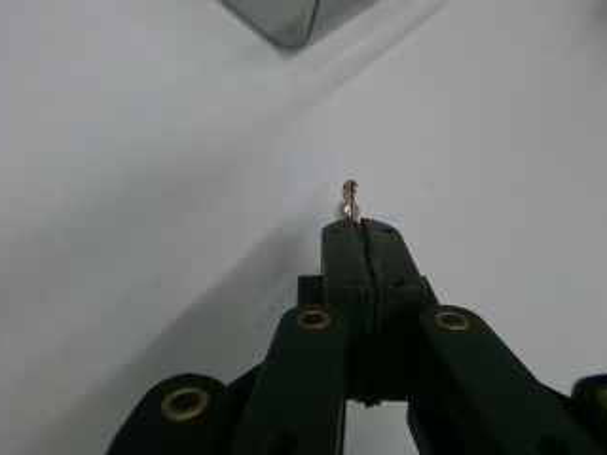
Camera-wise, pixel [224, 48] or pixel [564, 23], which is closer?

Pixel [224, 48].

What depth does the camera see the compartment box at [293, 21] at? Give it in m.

0.164 m.

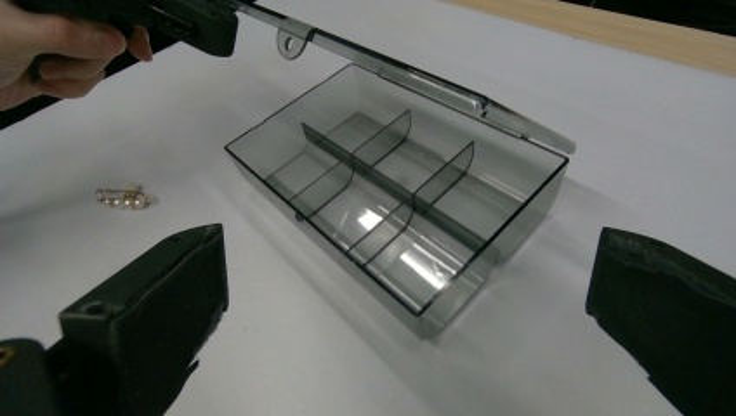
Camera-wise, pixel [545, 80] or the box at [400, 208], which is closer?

The box at [400, 208].

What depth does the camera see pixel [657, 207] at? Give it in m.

0.227 m.

